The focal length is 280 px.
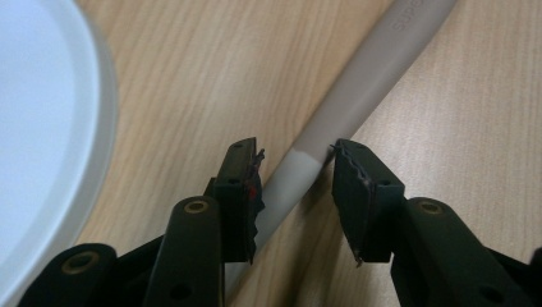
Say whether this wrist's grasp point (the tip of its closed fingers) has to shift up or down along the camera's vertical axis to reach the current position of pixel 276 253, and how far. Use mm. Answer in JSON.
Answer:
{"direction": "down", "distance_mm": 31}

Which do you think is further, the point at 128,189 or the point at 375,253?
the point at 128,189

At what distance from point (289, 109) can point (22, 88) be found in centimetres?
12.2

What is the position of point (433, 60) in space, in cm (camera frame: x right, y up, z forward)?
(7.3, 4.2, 12.4)

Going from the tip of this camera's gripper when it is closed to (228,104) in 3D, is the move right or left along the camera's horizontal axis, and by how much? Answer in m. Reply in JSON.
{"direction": "left", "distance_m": 0.029}

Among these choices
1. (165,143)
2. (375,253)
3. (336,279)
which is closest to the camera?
(375,253)

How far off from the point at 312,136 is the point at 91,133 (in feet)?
0.301

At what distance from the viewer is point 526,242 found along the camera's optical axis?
102 mm

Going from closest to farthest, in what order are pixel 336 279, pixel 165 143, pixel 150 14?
pixel 336 279
pixel 165 143
pixel 150 14

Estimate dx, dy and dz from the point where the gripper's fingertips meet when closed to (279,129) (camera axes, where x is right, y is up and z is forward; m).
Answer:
(-0.006, 0.018, 0.008)

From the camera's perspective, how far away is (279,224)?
0.358 feet

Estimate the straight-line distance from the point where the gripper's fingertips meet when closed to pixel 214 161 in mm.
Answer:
35

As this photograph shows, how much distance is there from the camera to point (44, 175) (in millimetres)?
114

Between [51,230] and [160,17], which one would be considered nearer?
[51,230]

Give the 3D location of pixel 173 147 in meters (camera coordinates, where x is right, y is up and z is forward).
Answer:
(-0.043, 0.003, 0.123)

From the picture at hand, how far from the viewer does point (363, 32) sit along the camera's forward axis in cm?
13.2

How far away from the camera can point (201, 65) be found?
133 millimetres

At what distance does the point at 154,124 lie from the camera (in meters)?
0.127

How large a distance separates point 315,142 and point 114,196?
8.8 cm

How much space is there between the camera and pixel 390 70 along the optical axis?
0.376ft

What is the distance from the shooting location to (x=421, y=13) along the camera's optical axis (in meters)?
0.118

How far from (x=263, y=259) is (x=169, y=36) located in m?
0.116

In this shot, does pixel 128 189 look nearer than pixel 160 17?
Yes

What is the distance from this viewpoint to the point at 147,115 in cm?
12.8

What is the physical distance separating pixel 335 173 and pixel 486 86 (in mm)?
84

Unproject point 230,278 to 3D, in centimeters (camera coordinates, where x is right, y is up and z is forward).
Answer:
(-1.4, -4.2, 9.4)
